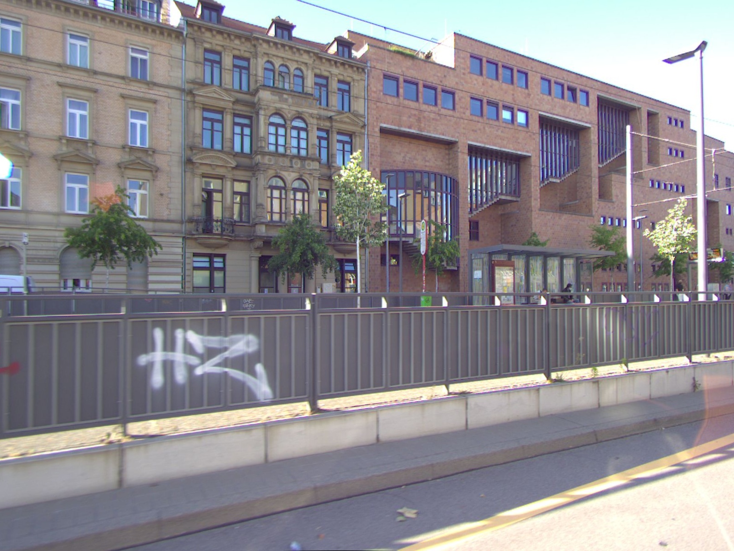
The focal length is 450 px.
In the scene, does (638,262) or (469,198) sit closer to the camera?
(469,198)

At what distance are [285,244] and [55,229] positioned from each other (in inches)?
482

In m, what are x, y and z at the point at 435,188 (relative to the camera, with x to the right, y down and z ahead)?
(4.98, -6.11, 33.67)

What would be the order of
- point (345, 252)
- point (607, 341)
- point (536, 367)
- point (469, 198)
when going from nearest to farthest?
1. point (536, 367)
2. point (607, 341)
3. point (345, 252)
4. point (469, 198)

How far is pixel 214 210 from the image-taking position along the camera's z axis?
30.5m

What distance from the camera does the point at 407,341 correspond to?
4250 mm

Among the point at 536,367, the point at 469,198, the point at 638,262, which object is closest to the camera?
the point at 536,367

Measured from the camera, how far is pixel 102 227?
20.7 m

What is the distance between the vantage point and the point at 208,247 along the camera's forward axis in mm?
26372

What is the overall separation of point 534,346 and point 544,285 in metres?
18.1

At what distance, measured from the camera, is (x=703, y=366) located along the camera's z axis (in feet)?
21.4

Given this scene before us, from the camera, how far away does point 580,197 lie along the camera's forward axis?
4601cm

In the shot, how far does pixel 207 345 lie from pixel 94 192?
81.2 feet

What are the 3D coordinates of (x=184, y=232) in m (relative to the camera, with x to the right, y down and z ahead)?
(-10.50, -2.39, 25.44)

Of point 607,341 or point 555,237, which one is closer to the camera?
point 607,341

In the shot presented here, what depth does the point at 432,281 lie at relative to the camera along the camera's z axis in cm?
3649

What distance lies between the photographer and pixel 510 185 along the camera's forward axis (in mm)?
41505

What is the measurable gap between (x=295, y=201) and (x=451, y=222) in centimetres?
1301

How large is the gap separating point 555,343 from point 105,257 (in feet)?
70.7

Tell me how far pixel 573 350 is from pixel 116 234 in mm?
20849

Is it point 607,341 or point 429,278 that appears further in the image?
point 429,278

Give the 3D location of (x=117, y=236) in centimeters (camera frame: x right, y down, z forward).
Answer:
(-1233, -183, 2164)

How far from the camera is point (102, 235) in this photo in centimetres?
2053
